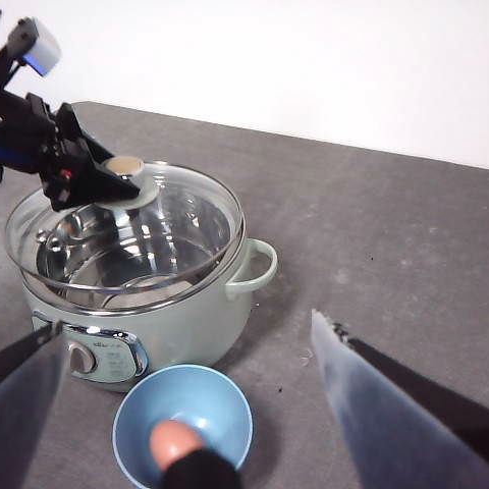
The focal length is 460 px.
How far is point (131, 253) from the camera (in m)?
0.554
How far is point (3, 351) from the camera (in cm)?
10.5
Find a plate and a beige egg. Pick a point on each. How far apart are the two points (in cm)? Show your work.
Plate: at (131, 424), depth ≈ 41.6 cm
Beige egg: at (174, 440), depth ≈ 40.0 cm
Gap in the image plane ≈ 4.0 cm
Depth gap = 41.6 − 40.0 = 1.6 cm
Total distance = √(gap in the image plane² + depth gap²) = √(4.0² + 1.6²) = 4.3 cm
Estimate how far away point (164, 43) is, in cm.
89.7
